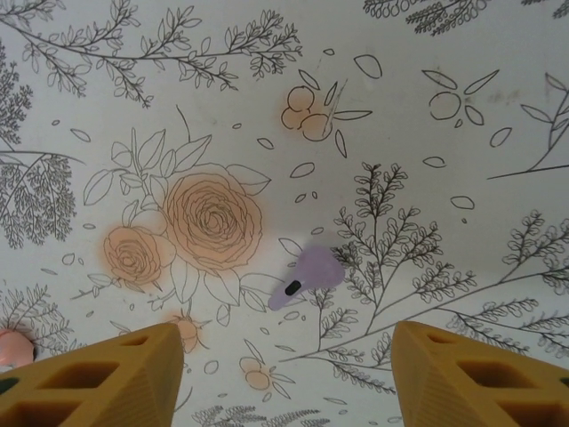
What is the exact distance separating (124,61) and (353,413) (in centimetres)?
15.8

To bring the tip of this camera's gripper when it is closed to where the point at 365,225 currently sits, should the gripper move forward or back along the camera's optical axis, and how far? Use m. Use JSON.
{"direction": "forward", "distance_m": 0.022}

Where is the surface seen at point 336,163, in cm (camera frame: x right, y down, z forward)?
(1.6, -1.6, 11.1)

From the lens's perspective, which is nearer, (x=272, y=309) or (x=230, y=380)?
(x=272, y=309)

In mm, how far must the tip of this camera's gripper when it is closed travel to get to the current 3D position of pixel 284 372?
59

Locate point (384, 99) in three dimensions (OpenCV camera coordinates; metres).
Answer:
(0.029, -0.033, 0.101)

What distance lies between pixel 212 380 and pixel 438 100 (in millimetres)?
143

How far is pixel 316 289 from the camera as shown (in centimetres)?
12.7

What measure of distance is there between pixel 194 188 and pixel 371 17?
0.257 feet

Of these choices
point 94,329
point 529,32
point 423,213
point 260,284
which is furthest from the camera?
point 94,329

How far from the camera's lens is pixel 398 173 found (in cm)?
10.7

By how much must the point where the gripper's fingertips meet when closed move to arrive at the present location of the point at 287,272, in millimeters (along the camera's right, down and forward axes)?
(0, -12, 35)

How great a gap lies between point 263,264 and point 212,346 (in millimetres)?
48

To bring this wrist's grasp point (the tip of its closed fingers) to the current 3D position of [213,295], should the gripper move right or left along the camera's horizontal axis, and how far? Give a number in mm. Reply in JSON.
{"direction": "left", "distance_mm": 29}

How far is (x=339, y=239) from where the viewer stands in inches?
4.68

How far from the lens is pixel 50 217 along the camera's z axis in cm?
14.8

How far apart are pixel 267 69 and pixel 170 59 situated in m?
0.03

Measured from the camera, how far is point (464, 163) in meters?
0.10

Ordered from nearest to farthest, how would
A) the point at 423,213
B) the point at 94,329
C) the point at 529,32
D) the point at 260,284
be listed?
the point at 529,32
the point at 423,213
the point at 260,284
the point at 94,329

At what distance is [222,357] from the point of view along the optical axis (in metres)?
0.15

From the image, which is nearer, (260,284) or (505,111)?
(505,111)

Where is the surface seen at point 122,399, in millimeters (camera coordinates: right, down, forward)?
(-29, 33, 62)

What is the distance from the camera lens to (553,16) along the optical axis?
0.09 m

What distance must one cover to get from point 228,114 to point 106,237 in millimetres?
76

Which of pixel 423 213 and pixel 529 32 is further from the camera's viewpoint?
pixel 423 213

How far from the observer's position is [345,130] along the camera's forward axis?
0.351 ft

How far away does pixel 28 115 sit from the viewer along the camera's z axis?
13.4 cm
